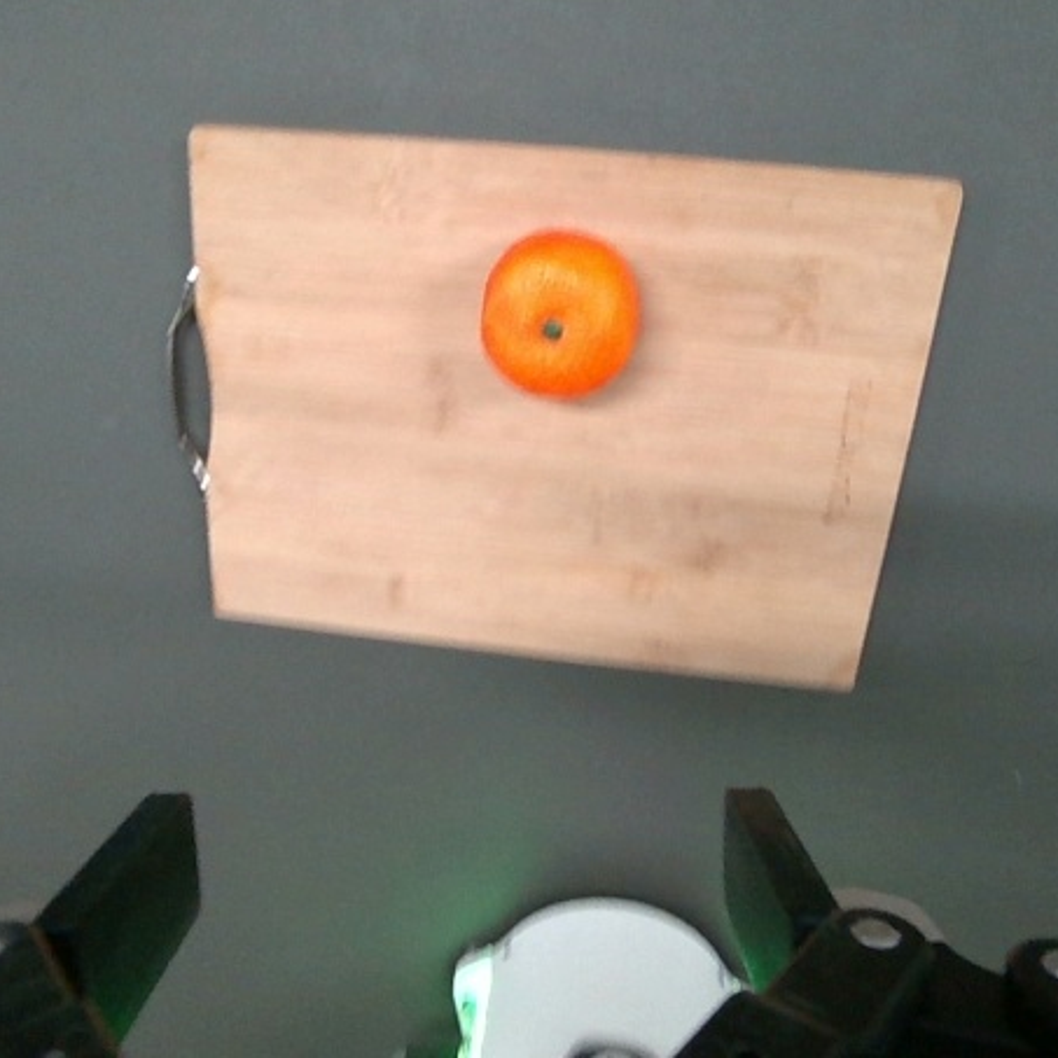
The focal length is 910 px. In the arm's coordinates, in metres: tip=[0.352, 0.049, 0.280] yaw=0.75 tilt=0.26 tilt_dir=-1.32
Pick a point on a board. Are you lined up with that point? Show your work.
Board: at (687, 519)
Spot straight below the gripper: (572, 458)
Error right in the picture: about 0.055 m
Error up in the picture: about -0.029 m
Picture right, in the arm's axes = (cos(yaw), sin(yaw)) = (cos(0.75), sin(0.75)) = (0.732, 0.682)
Picture up, in the arm's axes = (-sin(yaw), cos(yaw)) = (-0.682, 0.732)
Move = error right * picture right + error up * picture up = 0.055 * (0.732, 0.682) + (-0.029) * (-0.682, 0.732) = (0.060, 0.016) m
New position = tip + move = (0.352, 0.049) + (0.060, 0.016) = (0.412, 0.065) m
Distance to move = sqrt(0.060^2 + 0.016^2) = 0.062 m
Lined up (within 0.02 m)? 0.062 >= 0.02, so no
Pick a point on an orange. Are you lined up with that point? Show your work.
Orange: at (564, 293)
Spot straight below the gripper: (572, 458)
Error right in the picture: about 0.001 m
Error up in the picture: about 0.080 m
Picture right, in the arm's axes = (cos(yaw), sin(yaw)) = (cos(0.75), sin(0.75)) = (0.732, 0.682)
Picture up, in the arm's axes = (-sin(yaw), cos(yaw)) = (-0.682, 0.732)
Move = error right * picture right + error up * picture up = 0.001 * (0.732, 0.682) + 0.080 * (-0.682, 0.732) = (-0.054, 0.059) m
New position = tip + move = (0.352, 0.049) + (-0.054, 0.059) = (0.298, 0.108) m
Distance to move = sqrt((-0.054)^2 + 0.059^2) = 0.080 m
Lined up (within 0.02 m)? 0.080 >= 0.02, so no
